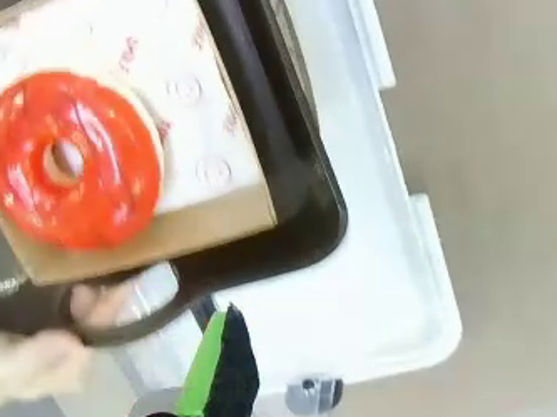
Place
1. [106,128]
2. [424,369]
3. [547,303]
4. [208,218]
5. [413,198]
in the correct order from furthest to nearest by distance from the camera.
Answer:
[424,369] > [547,303] > [413,198] > [208,218] > [106,128]

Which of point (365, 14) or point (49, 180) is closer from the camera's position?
point (49, 180)

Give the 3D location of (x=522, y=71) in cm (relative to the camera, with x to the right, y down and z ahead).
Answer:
(19.9, -11.1, 45.9)

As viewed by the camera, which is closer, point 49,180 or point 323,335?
point 49,180

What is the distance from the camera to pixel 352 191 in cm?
51.4

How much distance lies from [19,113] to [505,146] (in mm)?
387

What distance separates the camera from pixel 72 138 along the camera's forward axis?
0.869 ft

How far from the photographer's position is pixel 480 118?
1.579 feet

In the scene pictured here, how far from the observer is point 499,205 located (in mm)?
513

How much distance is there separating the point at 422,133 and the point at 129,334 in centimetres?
29.6

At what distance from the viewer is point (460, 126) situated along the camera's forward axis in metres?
0.487

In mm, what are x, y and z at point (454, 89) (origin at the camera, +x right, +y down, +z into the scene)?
(143, -96, 474)

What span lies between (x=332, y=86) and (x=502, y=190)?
0.581ft

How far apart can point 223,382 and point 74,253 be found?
0.204m

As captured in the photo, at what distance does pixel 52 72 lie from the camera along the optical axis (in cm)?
26.2

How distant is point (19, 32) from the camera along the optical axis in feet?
0.867

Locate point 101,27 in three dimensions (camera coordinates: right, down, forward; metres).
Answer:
(-0.082, -0.079, 0.258)

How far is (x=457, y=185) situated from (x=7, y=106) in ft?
1.231

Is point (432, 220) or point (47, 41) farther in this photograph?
point (432, 220)

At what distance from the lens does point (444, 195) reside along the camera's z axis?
1.691 ft

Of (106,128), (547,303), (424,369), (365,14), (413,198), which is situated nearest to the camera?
(106,128)

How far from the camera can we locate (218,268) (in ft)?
1.008

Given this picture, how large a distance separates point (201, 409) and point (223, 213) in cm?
18.5
